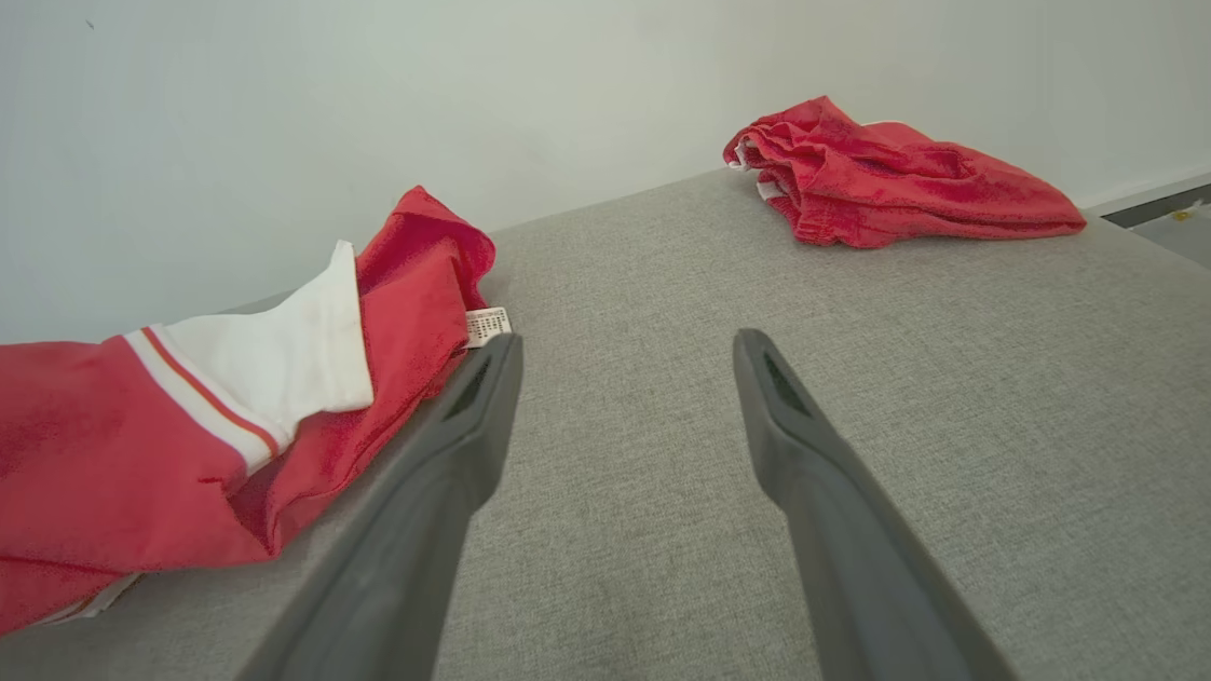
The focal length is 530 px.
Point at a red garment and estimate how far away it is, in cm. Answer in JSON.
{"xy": [869, 186], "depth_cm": 27.6}
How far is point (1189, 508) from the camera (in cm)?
15.7
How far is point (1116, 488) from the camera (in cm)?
16.7
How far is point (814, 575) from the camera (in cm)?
7.1
